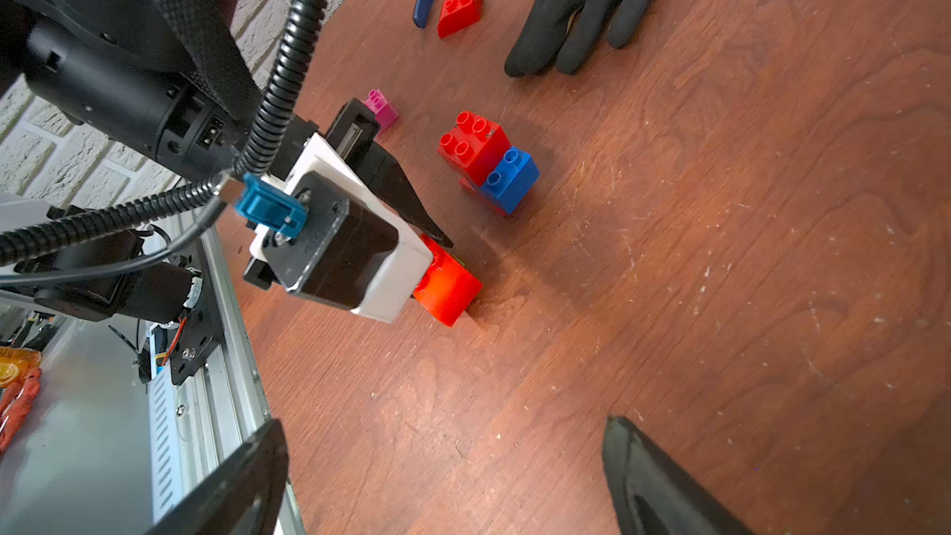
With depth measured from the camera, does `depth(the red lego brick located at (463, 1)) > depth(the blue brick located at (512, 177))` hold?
yes
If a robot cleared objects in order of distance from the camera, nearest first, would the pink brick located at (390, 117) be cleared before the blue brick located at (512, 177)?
no
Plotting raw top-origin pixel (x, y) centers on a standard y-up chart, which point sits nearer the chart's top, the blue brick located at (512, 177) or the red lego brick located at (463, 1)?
the blue brick
